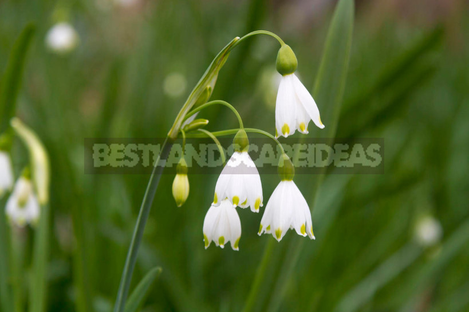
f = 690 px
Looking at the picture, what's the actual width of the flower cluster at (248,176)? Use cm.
Approximately 4.4 cm.
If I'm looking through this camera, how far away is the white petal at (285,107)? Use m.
Approximately 0.205 m.
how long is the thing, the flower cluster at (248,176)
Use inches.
Approximately 2.4 in.
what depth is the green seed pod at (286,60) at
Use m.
Approximately 0.204 m.
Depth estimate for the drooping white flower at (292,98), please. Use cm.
Approximately 20.5 cm.
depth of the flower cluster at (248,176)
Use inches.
Approximately 8.1 in.
